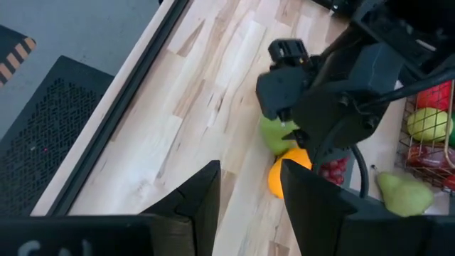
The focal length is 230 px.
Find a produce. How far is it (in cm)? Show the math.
Location: (427, 121)
Endpoints: (430, 107), (430, 141)
Apparent size = 141 - 107 = 34 px
Actual size ≈ 7.1 cm
Depth = focal length * actual size / apparent size = 230 * 7.1 / 34 = 48.0 cm
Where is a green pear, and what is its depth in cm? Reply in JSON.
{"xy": [408, 196], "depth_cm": 41.1}
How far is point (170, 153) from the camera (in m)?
0.399
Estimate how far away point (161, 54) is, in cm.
44.3
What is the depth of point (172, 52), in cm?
44.8
